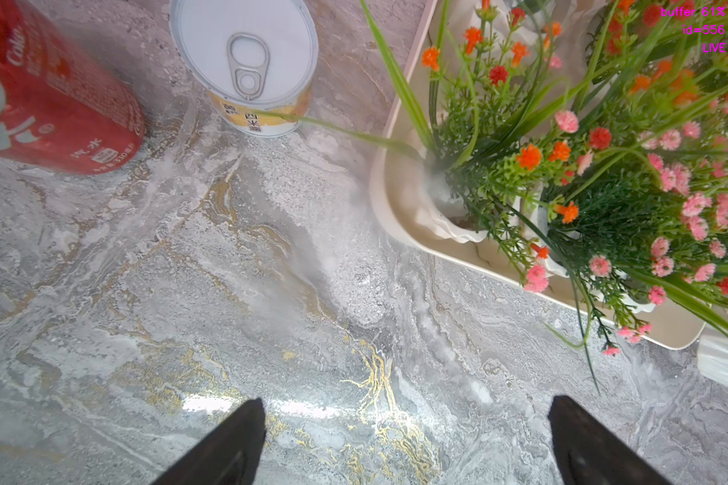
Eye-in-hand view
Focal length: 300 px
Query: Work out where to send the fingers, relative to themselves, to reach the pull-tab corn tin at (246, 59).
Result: Left by 9.2 cm, up by 10.0 cm, forward by 13.2 cm
